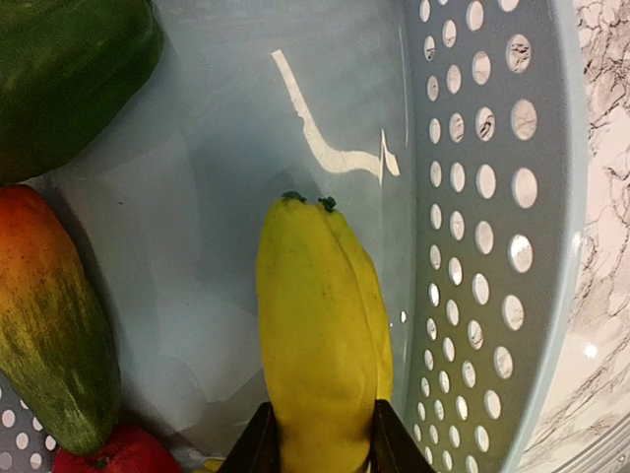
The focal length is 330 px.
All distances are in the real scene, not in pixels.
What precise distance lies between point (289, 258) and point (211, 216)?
2.64 inches

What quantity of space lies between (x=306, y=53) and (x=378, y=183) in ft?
0.193

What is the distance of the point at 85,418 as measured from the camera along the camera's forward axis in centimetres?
10.1

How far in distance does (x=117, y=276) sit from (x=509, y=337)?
154 mm

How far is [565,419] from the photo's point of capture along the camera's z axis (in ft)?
0.591

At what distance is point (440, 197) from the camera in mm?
107

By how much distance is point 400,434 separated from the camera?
7.1 cm

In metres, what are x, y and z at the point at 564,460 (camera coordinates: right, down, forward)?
(0.218, 0.195, 0.198)

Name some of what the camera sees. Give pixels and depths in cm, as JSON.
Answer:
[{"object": "yellow banana", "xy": [320, 326], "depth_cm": 7.1}, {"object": "red fruit", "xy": [109, 456], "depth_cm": 11.0}]

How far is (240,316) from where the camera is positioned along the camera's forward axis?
140 mm

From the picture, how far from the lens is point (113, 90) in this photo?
9.0cm

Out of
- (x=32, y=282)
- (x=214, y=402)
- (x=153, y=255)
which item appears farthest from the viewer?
(x=214, y=402)

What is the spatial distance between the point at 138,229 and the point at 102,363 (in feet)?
0.197

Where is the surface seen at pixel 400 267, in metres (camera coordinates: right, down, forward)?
(0.033, 0.010, 0.138)

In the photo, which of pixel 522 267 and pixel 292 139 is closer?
pixel 522 267

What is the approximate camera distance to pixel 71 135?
0.299ft

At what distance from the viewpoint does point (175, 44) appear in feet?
0.356

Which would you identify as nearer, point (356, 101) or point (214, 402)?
point (356, 101)
